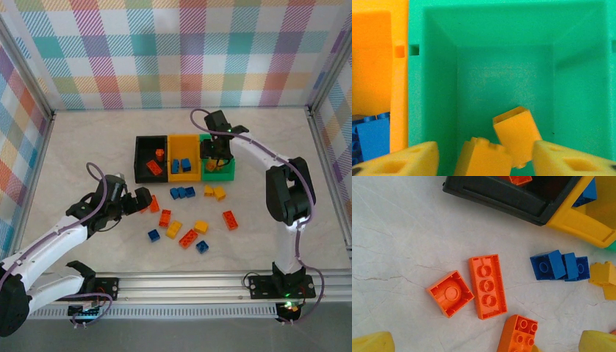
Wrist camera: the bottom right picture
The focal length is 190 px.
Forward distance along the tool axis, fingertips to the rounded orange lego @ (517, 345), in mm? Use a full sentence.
To be level with the rounded orange lego @ (517, 345), the gripper must still advance 74 millimetres.
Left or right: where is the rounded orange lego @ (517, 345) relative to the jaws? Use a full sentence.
With respect to the fingers, the rounded orange lego @ (517, 345) is located on the right.
